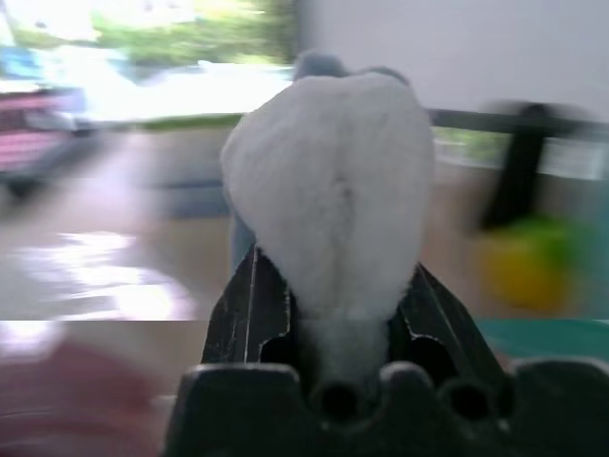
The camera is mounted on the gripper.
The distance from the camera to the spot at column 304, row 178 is 0.066 meters.
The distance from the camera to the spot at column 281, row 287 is 0.066 meters.
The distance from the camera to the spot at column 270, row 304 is 0.063 meters.
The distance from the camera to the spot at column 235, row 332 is 0.061 meters.
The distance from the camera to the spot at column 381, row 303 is 0.065 meters.
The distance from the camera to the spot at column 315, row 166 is 0.066 meters.
